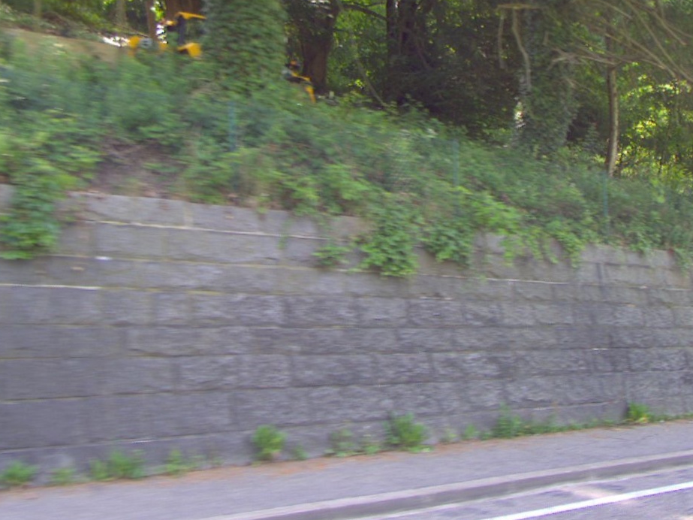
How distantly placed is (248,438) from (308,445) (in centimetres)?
70

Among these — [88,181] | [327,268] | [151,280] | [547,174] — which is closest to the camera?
[151,280]

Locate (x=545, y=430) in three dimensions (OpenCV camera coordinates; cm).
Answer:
(234, 194, 890)

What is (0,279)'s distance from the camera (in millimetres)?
5880

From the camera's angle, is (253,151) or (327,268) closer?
(327,268)

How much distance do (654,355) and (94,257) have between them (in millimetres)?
8184

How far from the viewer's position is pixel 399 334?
8.23 meters

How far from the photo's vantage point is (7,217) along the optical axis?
5.87m

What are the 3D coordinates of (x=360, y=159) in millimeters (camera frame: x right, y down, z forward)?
(151, -1227, 9653)

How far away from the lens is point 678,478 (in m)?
7.00

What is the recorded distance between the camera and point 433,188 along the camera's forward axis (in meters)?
9.89

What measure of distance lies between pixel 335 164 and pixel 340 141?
1.31m

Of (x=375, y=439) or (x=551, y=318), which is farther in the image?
(x=551, y=318)

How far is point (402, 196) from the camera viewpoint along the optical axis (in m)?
9.18

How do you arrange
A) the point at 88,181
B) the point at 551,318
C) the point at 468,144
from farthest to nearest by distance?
the point at 468,144 → the point at 551,318 → the point at 88,181

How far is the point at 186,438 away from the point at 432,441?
107 inches

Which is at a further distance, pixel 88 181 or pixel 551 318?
pixel 551 318

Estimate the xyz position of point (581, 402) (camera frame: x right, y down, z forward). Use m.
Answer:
(3.00, 1.77, 9.75)

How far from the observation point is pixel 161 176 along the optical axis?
304 inches

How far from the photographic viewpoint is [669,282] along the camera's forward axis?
11.8 metres

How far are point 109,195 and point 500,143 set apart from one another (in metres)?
8.06

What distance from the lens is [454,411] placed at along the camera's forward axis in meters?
8.43

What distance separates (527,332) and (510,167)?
4.04 metres
